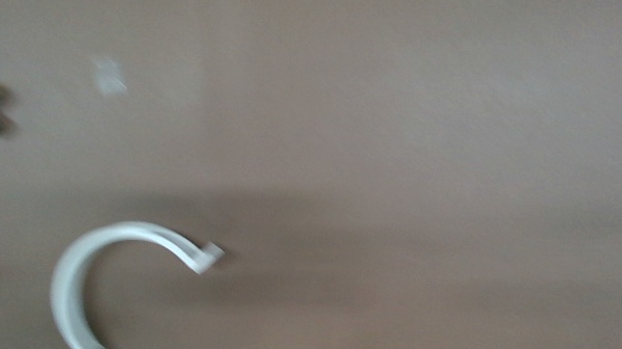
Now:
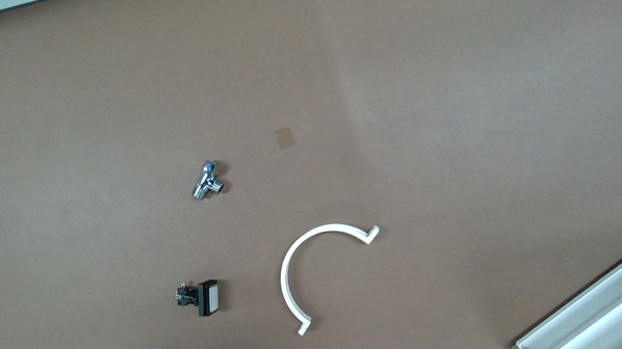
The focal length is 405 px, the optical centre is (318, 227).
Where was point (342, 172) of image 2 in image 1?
[185, 154]
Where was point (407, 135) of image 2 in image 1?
[293, 123]
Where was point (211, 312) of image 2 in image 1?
out of view
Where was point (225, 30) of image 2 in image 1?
out of view
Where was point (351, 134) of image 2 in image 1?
[209, 98]
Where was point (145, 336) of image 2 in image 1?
out of view
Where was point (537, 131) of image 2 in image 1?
[485, 169]
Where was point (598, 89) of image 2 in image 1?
[591, 132]
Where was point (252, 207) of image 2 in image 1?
[41, 170]
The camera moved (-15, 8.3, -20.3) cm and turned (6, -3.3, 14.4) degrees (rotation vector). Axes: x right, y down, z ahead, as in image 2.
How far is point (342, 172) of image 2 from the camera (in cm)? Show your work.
In image 1: (185, 154)
Lens distortion: small
With the camera's turn undone = (185, 154) rotated by (-6, 3.3, -14.4) degrees = (203, 229)
Shift in x = 203 - 342 = -139 px
Pixels from centre = 203 - 318 = -115 px
Depth = (focal length * move right - pixels from centre * move ahead) / shift = (405 * (-15) - (-115) * (-20.3)) / (-139) = (-6075 - 2334.5) / (-139) = -8409.5 / (-139) = 60.5 cm
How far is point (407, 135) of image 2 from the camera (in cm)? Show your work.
In image 1: (293, 123)
Lens distortion: small
With the camera's turn undone = (293, 123) rotated by (-6, 3.3, -14.4) degrees = (297, 173)
Shift in x = 297 - 407 = -110 px
Pixels from centre = 297 - 318 = -21 px
Depth = (focal length * move right - pixels from centre * move ahead) / shift = (405 * (-15) - (-21) * (-20.3)) / (-110) = (-6075 - 426.3) / (-110) = -6501.3 / (-110) = 59.1 cm
